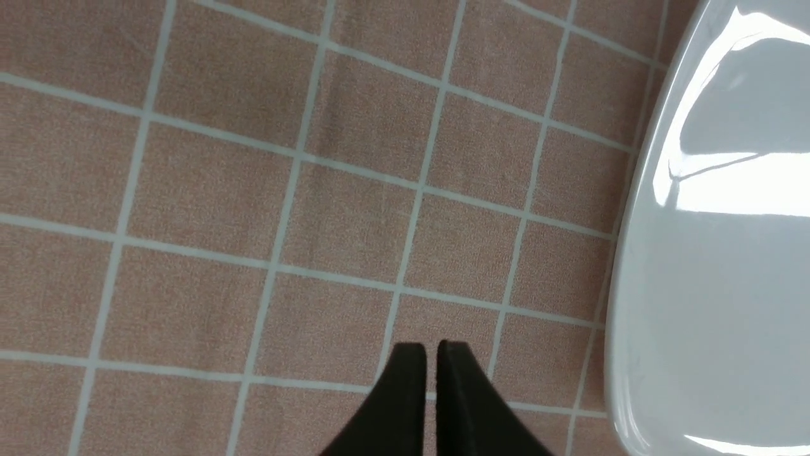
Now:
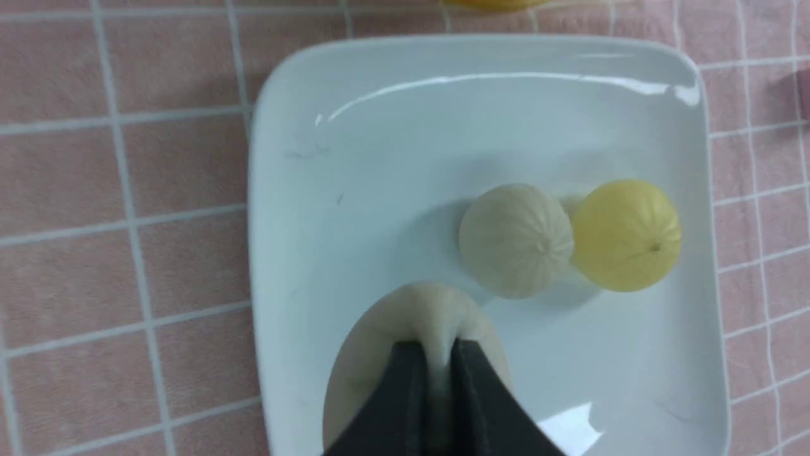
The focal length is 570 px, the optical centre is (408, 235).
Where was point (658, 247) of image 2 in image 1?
out of view
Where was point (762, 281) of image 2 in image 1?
out of view
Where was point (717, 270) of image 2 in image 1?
out of view
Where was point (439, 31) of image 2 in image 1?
out of view
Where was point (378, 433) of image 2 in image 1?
on the gripper
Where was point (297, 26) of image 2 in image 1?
out of view
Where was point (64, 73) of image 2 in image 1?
out of view
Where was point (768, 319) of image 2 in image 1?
out of view
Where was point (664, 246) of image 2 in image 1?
out of view
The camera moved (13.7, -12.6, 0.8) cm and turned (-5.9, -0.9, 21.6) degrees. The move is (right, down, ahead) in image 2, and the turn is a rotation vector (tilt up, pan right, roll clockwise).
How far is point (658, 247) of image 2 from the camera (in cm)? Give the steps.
In image 1: out of view, so can't triangulate
Depth by eye ≈ 26.3 cm
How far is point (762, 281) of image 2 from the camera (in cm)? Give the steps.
In image 1: out of view, so can't triangulate
Depth by eye ≈ 36.6 cm
